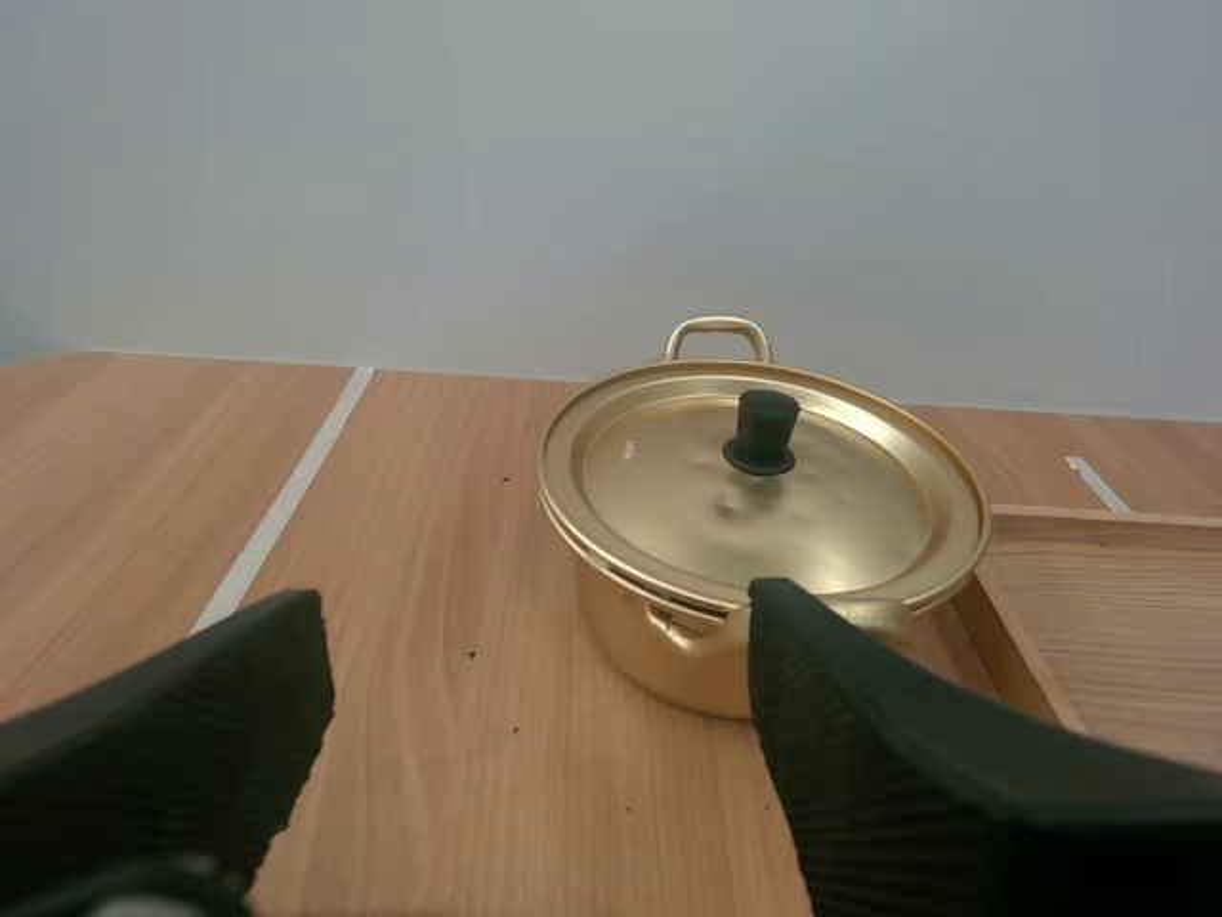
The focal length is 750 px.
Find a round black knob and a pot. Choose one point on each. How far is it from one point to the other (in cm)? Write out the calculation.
Round black knob: at (757, 449), depth ~ 27.7 cm
Pot: at (697, 478), depth ~ 27.7 cm
Offset across the image ~ 2.5 cm
Depth offset = 27.7 - 27.7 = 0.0 cm
Straight-line distance = sqrt(offset across the image**2 + depth offset**2) = sqrt(2.5**2 + 0.0**2) = 2.5 cm
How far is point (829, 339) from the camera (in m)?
0.482
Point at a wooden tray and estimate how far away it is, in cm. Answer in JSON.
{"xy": [1083, 621], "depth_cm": 32.3}
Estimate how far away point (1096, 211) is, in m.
0.439
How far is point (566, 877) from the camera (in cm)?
22.3
